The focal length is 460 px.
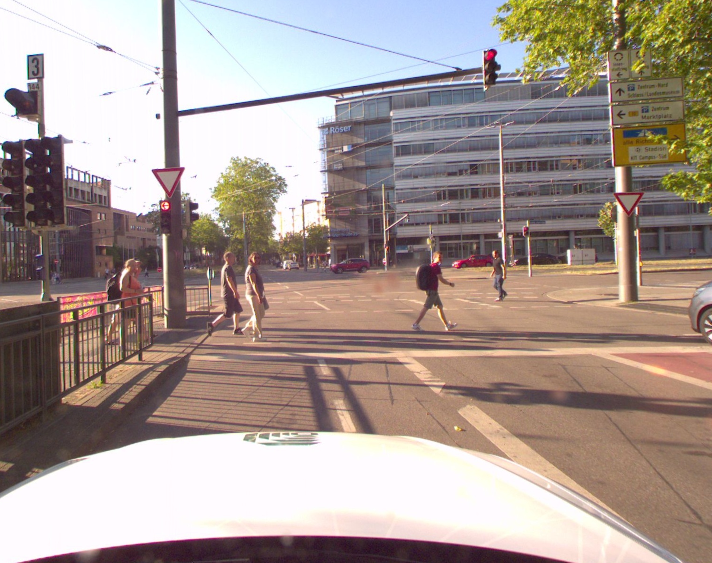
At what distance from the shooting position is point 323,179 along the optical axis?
6707cm

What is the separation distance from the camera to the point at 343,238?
224ft

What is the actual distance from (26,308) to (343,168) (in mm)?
64891

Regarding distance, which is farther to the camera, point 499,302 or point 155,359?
point 499,302

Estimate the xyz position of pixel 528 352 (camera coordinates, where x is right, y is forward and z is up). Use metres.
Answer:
(2.68, 8.08, -1.11)

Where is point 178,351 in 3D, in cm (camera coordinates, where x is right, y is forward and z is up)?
(-309, 755, -120)

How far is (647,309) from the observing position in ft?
46.8

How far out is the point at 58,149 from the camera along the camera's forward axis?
603cm

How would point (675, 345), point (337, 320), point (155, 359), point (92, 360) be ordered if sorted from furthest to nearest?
point (337, 320) → point (675, 345) → point (155, 359) → point (92, 360)

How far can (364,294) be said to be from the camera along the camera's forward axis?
2076 cm

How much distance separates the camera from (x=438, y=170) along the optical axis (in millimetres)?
65339

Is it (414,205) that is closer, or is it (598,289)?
(598,289)

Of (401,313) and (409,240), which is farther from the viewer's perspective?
(409,240)

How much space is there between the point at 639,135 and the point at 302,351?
13.3 meters

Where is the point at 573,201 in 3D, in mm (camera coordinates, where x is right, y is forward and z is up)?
(28219, 66987, 10736)

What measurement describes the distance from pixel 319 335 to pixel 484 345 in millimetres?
3109

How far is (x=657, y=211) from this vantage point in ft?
225

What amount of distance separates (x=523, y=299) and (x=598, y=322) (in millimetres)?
6145

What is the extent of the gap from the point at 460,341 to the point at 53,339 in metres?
6.93

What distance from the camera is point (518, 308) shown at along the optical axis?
14.7 meters

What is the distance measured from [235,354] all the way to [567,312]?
382 inches

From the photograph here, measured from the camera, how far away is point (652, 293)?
18.2 m

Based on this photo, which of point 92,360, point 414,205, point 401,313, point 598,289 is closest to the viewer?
point 92,360
